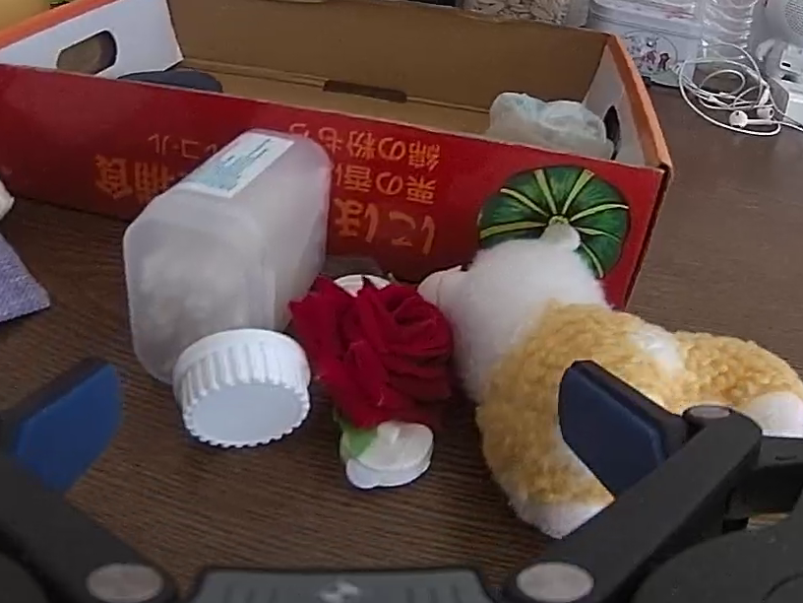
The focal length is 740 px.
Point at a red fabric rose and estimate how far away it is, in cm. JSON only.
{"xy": [377, 348], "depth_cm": 21.4}
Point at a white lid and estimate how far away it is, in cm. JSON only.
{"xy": [240, 384], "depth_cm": 19.8}
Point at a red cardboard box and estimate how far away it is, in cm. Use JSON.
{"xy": [393, 86], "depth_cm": 50.5}
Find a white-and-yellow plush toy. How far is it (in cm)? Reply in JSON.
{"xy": [529, 312], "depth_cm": 20.6}
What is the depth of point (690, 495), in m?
0.068
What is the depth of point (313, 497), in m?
0.203
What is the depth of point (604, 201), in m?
0.266
